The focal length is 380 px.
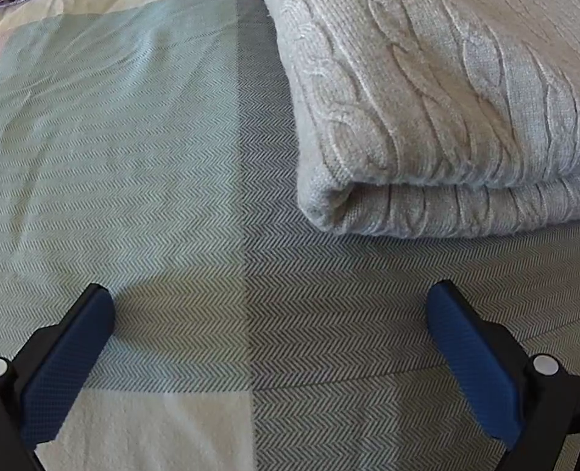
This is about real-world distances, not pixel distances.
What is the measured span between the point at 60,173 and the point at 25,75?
0.087m

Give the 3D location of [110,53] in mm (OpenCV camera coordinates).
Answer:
(-96, -94, 164)

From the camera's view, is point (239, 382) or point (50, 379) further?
point (239, 382)

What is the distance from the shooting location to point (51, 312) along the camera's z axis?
0.336 ft

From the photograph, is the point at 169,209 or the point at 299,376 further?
the point at 169,209

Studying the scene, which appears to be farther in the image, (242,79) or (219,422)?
(242,79)

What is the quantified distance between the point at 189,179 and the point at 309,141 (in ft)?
0.164

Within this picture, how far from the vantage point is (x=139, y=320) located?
10.3 centimetres

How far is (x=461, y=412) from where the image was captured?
0.308 feet

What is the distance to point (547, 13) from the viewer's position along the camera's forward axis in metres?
0.130

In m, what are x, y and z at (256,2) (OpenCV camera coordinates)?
(-0.019, -0.136, 0.188)

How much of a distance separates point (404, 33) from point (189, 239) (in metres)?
0.092

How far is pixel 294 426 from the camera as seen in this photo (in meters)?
0.092

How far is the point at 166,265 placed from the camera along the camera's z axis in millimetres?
111

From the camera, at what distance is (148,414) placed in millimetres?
87

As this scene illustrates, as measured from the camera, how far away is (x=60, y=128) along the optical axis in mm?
139

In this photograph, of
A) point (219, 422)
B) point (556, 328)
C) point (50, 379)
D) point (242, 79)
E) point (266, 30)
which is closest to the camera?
point (50, 379)

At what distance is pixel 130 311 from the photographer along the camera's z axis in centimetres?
10.4

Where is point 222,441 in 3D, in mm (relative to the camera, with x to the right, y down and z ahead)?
(-17, 54, 86)

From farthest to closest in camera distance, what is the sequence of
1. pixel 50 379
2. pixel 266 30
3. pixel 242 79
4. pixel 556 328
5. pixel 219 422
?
1. pixel 266 30
2. pixel 242 79
3. pixel 556 328
4. pixel 219 422
5. pixel 50 379

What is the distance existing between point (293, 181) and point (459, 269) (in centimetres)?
6.5

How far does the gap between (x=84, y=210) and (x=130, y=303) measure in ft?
0.136
